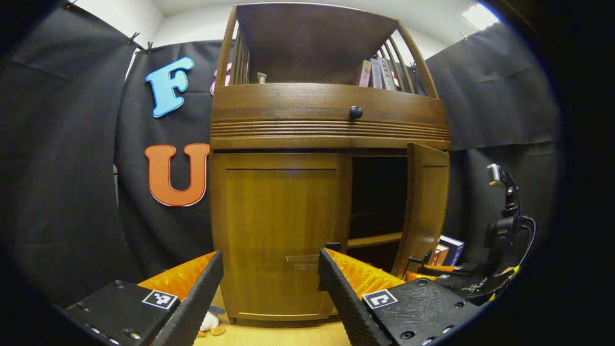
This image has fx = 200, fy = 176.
From the viewpoint of this photo, pixel <206, 127> is 67.1 cm away.
Of the pair pixel <198, 149> and pixel <233, 237>, the one farther out is pixel <198, 149>.
The distance from pixel <277, 50> to pixel <243, 220> is 69.1 cm.
Seen from the camera, pixel <277, 50> lies at a depth of 60.4 cm.
In the real scene, pixel <233, 237> and pixel <291, 96> are separated by 31.6 cm, point to point.
